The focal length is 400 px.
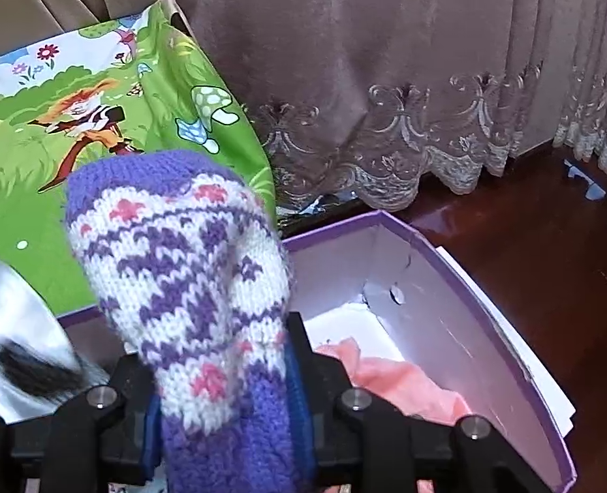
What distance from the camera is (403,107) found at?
2.684ft

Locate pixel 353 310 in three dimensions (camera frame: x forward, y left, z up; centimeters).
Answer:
(37.2, -4.8, -6.0)

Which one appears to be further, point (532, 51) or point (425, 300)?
point (532, 51)

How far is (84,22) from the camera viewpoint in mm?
586

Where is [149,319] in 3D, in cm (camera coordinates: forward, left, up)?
(8.5, 3.4, -1.7)

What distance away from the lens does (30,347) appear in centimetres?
10.7

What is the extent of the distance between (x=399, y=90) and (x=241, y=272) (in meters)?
0.804

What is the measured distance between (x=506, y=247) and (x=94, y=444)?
1241 mm

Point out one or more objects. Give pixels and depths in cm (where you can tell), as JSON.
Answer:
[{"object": "dark wooden floor", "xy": [584, 268]}, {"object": "open purple box", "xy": [512, 333]}, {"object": "peach cloth", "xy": [408, 385], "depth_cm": 27.8}, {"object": "purple-and-white knitted sock", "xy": [189, 307], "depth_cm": 8.7}]

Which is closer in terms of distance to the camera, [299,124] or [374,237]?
[374,237]

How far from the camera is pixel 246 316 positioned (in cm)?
9.9

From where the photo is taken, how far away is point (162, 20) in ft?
1.344

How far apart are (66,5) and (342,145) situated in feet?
2.164

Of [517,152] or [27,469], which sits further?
[517,152]

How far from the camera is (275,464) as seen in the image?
8.3 cm

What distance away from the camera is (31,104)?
0.499 metres

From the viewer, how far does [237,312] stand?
9.9cm

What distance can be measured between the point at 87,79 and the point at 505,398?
2.197 ft
